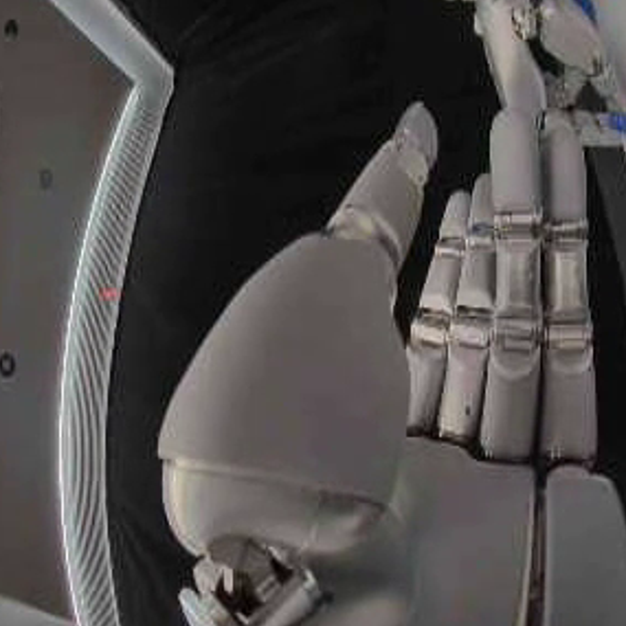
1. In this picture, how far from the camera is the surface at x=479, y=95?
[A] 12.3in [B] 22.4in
B
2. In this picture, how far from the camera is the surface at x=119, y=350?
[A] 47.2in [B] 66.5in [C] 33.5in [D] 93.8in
A
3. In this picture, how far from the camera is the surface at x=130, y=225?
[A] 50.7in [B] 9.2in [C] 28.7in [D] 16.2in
A
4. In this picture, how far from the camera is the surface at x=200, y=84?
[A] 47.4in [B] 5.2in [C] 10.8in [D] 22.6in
A
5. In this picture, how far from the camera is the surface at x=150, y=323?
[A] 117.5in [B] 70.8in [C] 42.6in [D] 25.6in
C
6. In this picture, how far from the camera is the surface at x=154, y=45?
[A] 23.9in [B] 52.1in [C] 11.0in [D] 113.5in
B
